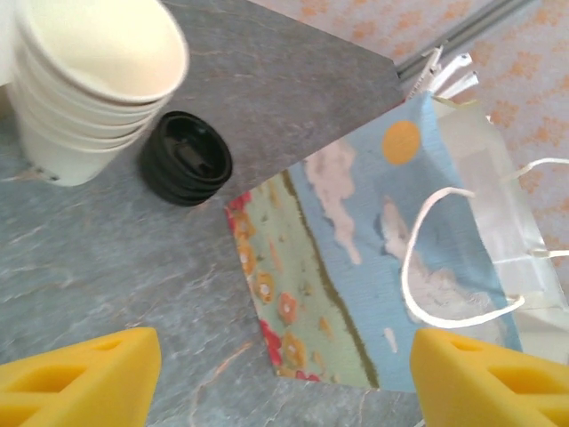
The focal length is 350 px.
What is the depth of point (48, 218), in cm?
31.0
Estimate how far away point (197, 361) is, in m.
0.355
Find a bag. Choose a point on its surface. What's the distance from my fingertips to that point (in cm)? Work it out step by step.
Where the fingertips would meet: pixel (284, 343), depth: about 9.4 cm
Bag: pixel (326, 230), depth: about 30.6 cm
Forward = object depth - fingertip depth = 30.6 - 9.4 = 21.2 cm
Right of the fingertips: about 3.9 cm
Down from the fingertips: about -2.0 cm
Total distance = sqrt(forward^2 + right^2 + down^2) = sqrt(21.2^2 + 3.9^2 + (-2.0)^2) = 21.6 cm
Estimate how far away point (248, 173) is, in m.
0.464
